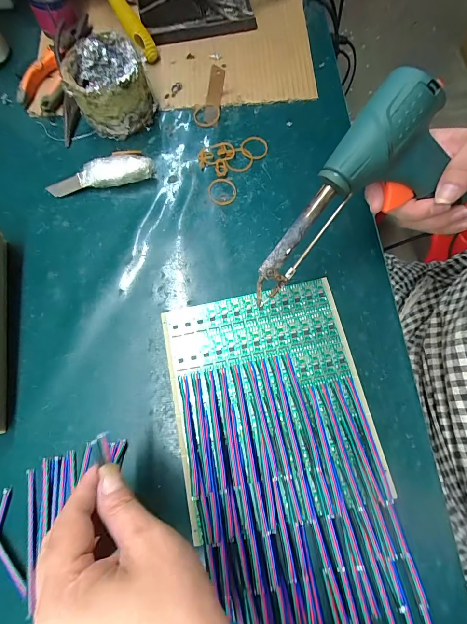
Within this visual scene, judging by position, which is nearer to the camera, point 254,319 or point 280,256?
point 280,256

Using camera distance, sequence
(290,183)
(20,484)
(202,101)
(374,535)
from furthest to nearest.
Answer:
(202,101), (290,183), (20,484), (374,535)

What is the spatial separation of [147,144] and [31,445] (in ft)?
1.10

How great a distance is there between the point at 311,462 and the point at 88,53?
439 millimetres

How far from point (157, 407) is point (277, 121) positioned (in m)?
0.35

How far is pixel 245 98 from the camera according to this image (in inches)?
14.95

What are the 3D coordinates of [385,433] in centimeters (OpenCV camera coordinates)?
(13.0, 10.4, 26.9)

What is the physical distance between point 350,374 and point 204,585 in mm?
189

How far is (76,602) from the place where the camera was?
0.470 feet

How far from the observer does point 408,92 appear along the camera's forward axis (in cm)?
20.3

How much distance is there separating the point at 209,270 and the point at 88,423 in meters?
0.18

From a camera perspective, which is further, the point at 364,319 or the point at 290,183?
the point at 290,183

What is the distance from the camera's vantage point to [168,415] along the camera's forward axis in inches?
11.09

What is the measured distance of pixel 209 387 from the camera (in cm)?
28.6

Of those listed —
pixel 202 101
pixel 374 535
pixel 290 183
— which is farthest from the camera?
pixel 202 101

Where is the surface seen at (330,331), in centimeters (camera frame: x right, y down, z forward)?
(9.1, 1.8, 29.3)

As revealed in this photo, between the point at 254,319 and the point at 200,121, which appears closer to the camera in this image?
the point at 254,319

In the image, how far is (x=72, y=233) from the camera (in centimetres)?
33.9

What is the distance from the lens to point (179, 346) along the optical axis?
0.30 meters

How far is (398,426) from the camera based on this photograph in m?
0.27

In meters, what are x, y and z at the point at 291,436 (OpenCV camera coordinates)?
(0.050, 0.107, 0.271)

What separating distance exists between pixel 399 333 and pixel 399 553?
0.559 feet

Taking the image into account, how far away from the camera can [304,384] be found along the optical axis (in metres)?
0.28
